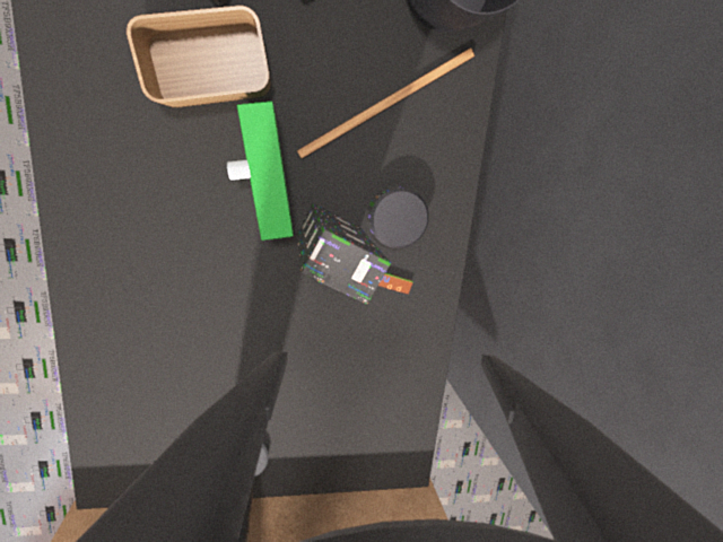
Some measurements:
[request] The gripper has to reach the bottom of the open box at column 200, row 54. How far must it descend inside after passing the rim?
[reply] 7 cm
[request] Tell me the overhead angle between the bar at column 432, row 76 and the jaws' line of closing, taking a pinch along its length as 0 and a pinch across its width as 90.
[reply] 30°
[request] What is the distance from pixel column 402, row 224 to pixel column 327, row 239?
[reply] 20 cm
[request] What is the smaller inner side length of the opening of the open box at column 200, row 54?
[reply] 8 cm
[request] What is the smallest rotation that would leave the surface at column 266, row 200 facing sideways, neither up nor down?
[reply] 90°
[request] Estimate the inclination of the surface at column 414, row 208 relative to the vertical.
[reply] 90°
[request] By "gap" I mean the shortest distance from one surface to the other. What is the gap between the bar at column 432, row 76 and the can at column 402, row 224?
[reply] 9 cm
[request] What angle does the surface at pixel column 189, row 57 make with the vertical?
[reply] 90°
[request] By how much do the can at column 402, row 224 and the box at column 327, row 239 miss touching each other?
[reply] 1 cm
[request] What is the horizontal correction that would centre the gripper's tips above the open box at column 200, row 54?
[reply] 20 cm
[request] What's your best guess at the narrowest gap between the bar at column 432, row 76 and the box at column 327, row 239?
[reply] 6 cm
